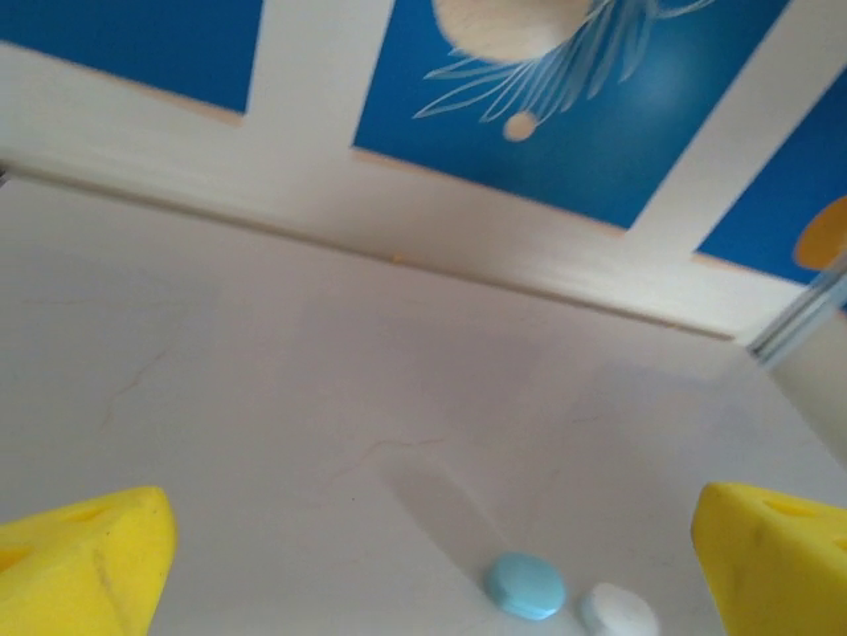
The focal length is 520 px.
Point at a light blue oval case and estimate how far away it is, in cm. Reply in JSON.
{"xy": [524, 586], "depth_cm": 39.4}
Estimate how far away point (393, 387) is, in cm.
53.6
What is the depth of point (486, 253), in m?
0.762
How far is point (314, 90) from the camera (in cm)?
58.2
